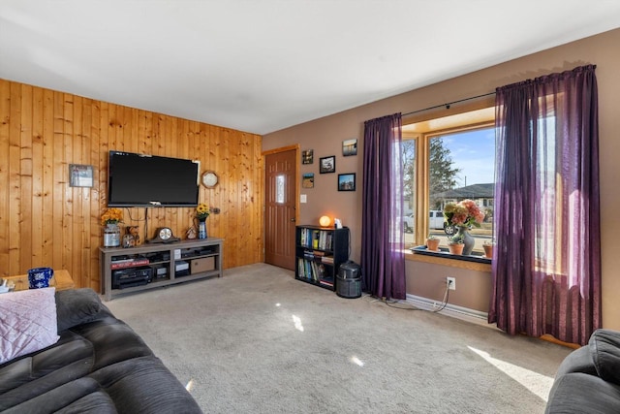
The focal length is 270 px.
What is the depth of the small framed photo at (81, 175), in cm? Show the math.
Edges: (68, 175), (93, 175)
Physical size ≈ 30.6 cm
Size in the image = 93 - 68 = 25 px
Depth = focal length · physical size / size in the image = 270 · 30.6 / 25 = 330.5 cm
